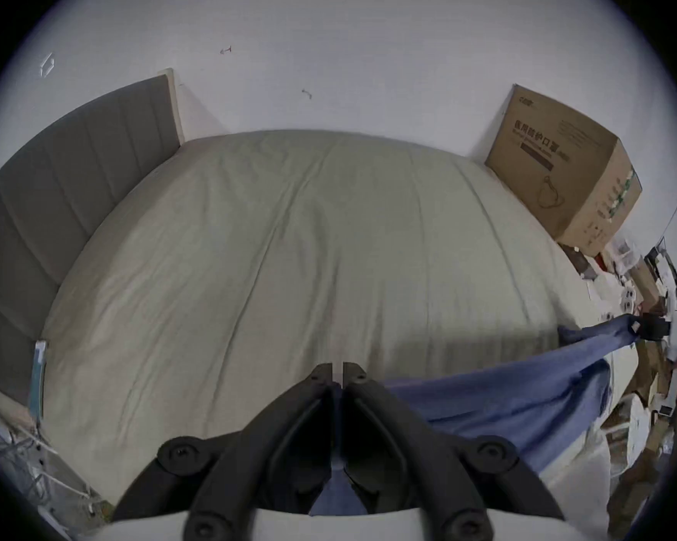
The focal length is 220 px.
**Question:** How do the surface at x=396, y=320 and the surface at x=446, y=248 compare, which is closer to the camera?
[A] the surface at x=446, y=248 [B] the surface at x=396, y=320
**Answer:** [B]

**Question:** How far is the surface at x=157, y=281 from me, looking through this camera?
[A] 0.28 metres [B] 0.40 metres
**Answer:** [A]

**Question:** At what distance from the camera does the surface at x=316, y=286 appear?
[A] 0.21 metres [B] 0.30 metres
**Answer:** [B]

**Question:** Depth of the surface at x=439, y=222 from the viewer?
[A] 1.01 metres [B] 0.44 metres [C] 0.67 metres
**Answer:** [B]

